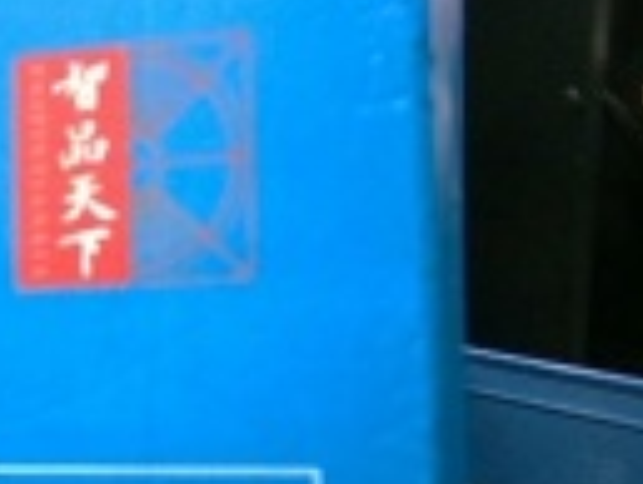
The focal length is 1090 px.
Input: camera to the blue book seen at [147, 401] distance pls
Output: 2.6in
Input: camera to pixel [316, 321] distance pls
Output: 2.6in
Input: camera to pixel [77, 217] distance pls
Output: 2.7in
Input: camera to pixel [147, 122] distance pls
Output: 2.7in
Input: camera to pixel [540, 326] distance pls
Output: 68.6in
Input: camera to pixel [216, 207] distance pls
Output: 2.7in
